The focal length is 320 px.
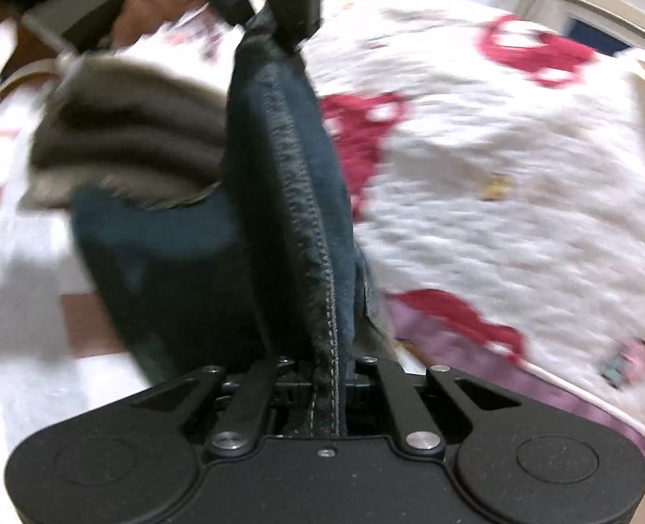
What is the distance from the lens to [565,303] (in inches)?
12.00

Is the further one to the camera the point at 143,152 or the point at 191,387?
the point at 143,152

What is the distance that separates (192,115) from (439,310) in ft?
1.290

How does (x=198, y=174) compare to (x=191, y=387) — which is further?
(x=198, y=174)

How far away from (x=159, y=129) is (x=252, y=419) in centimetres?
35.6

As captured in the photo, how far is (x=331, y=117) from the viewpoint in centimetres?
50.5

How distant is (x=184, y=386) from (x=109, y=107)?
1.064ft

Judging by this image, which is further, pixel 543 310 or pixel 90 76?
pixel 543 310

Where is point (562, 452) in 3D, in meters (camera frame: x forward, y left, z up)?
(0.043, -0.047, -0.037)

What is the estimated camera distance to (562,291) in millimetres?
308

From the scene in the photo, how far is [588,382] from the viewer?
27.4 cm

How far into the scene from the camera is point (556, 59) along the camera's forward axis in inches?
12.04

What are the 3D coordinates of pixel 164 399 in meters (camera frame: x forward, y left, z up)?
(0.072, 0.041, -0.035)

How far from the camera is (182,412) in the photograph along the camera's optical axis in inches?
2.52

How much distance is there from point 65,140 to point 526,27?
2.050ft

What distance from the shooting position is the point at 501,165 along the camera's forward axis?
0.354 m

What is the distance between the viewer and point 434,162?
0.406m

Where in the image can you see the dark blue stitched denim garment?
[288, 187]
